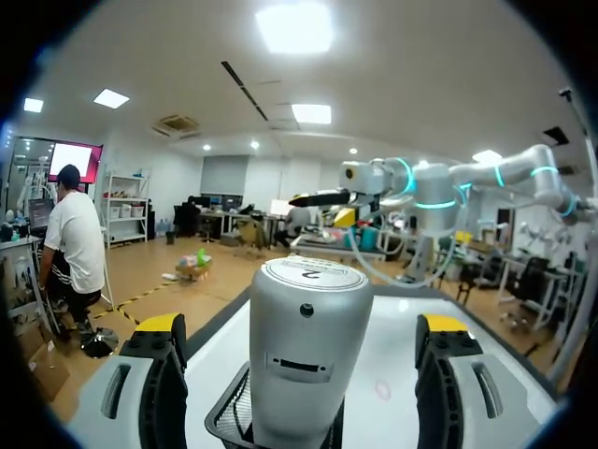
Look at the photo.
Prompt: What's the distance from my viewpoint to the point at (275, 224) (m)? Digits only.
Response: 4.720

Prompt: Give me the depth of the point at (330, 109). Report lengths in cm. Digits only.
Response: 267.1

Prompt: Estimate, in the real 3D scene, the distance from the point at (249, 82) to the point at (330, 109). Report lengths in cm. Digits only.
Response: 132.4

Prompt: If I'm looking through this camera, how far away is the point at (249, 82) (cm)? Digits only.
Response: 199.1

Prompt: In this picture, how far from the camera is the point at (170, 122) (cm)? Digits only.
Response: 284.3

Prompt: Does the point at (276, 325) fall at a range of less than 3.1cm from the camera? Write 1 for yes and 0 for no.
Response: 0

